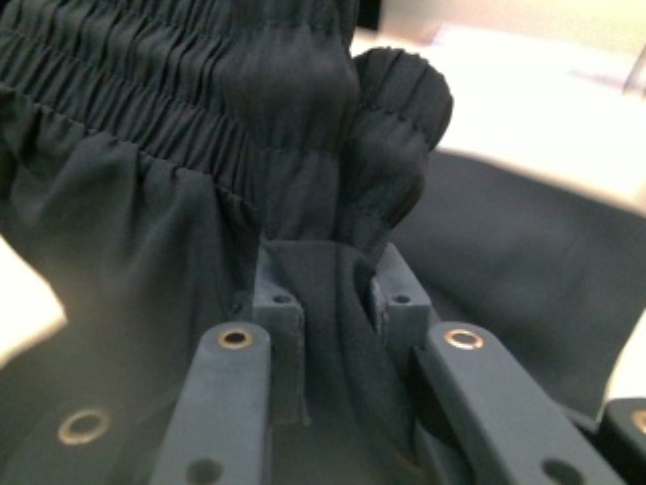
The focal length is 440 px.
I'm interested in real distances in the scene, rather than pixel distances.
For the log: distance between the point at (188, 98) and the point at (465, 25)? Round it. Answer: 165 centimetres
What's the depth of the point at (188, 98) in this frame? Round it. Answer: 15 centimetres
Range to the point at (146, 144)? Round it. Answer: 15 centimetres
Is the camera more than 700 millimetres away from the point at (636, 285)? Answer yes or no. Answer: No
